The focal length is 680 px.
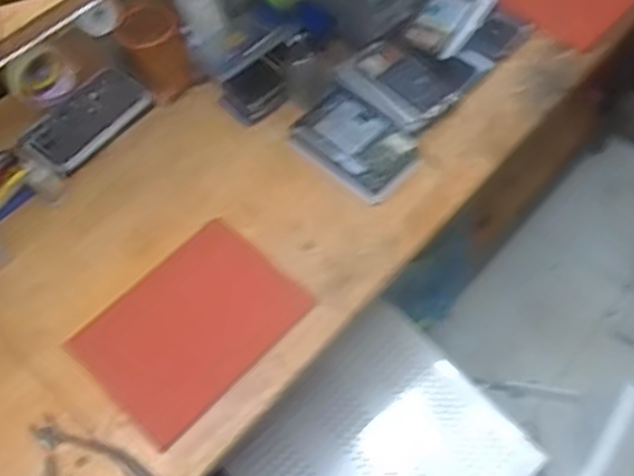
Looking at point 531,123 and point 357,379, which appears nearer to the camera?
point 531,123

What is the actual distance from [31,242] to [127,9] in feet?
1.223

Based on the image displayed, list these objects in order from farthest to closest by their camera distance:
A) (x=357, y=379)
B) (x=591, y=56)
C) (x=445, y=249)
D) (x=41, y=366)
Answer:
(x=357, y=379)
(x=445, y=249)
(x=591, y=56)
(x=41, y=366)

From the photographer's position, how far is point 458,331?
4.781 feet

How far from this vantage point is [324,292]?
0.881 meters

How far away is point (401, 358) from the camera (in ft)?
4.668

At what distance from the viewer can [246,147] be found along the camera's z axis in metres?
1.032

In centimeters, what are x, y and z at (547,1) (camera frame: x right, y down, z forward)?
(37.7, -38.4, 105.6)

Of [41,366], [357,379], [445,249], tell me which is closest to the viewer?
[41,366]

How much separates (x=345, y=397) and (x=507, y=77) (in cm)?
74.3

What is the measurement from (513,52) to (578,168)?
2.624ft

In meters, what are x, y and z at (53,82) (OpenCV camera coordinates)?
(-0.358, -0.217, 1.022)

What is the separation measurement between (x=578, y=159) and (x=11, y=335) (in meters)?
1.381

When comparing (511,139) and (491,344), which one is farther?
(491,344)

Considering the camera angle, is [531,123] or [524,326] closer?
[531,123]

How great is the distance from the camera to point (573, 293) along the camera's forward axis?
1528 mm

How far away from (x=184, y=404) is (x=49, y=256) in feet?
1.013

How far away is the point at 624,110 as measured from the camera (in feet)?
5.527

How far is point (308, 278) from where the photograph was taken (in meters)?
0.894

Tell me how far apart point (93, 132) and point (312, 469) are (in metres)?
0.747

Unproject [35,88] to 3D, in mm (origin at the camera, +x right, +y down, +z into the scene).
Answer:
(-380, -207, 1016)

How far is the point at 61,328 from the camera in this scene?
92.5 cm

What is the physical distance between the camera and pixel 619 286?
1.529 m
